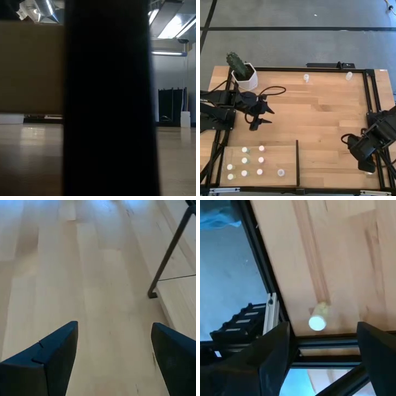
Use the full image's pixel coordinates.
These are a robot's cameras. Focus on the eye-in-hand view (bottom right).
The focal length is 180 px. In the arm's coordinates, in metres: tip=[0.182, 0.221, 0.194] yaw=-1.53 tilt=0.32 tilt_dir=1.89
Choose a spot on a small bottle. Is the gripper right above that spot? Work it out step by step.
Small bottle: at (318, 321)
Where the gripper would land: (354, 256)
Gap right in the picture: about -0.041 m
Gap up in the picture: about -0.091 m
Picture right, in the arm's axes = (cos(yaw), sin(yaw)) = (cos(-1.53), sin(-1.53)) = (0.041, -0.999)
Picture up, in the arm's axes = (-sin(yaw), cos(yaw)) = (0.999, 0.041)
Move = gap right * picture right + gap up * picture up = -0.041 * (0.041, -0.999) + (-0.091) * (0.999, 0.041) = (-0.093, 0.037) m
Target = tip + move = (0.182, 0.221) + (-0.093, 0.037) = (0.089, 0.258) m
Length of the move = sqrt((-0.093)^2 + 0.037^2) = 0.100 m
Lined up (within 0.02 m)? 0.100 >= 0.02, so no
